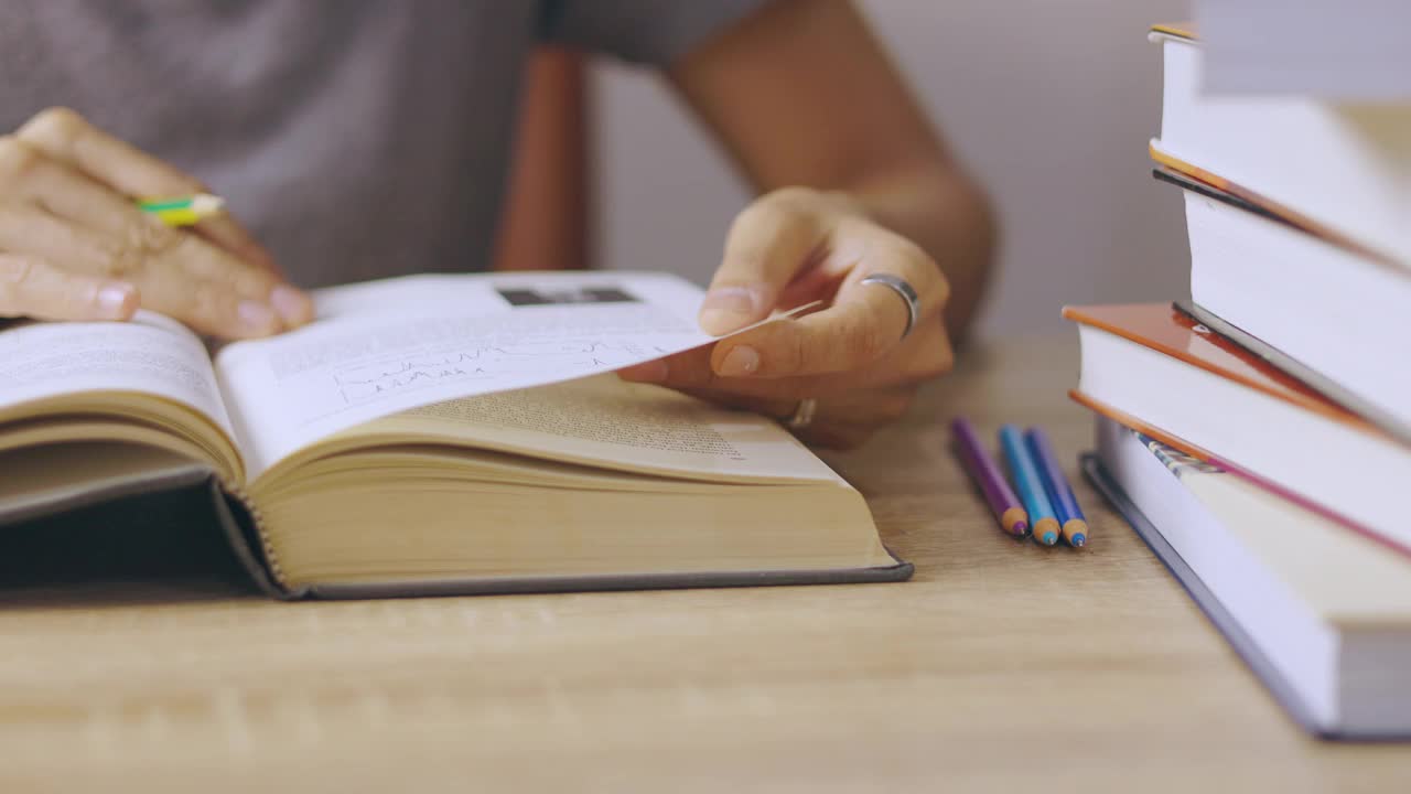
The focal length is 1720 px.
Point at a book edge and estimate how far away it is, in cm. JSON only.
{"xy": [609, 583], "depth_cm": 43.2}
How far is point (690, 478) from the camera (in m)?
0.435
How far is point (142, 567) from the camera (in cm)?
44.5
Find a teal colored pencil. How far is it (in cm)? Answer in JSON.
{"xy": [1029, 485], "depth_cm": 49.8}
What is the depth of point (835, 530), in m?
0.440
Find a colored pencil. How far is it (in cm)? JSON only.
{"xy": [989, 479], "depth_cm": 51.2}
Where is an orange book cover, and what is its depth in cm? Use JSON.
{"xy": [1204, 355], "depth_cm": 44.8}
